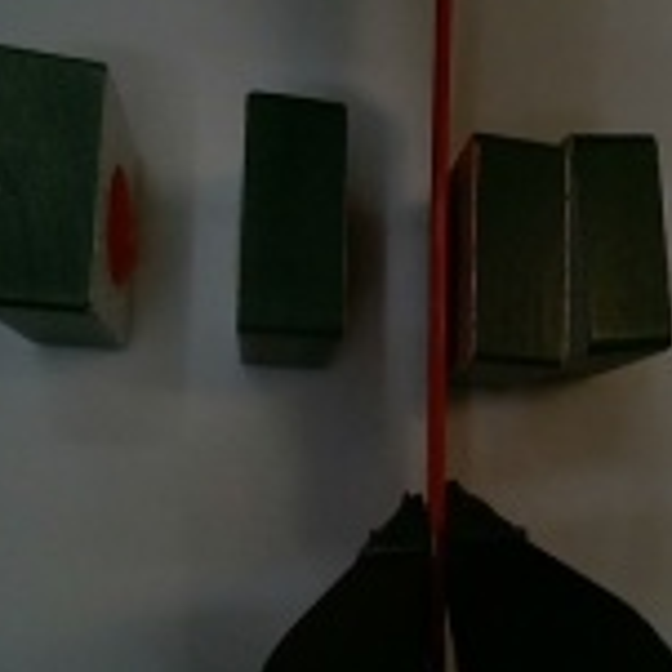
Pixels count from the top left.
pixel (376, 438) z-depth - 7 in
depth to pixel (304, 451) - 7 in
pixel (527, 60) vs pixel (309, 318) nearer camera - Pixel (309, 318)
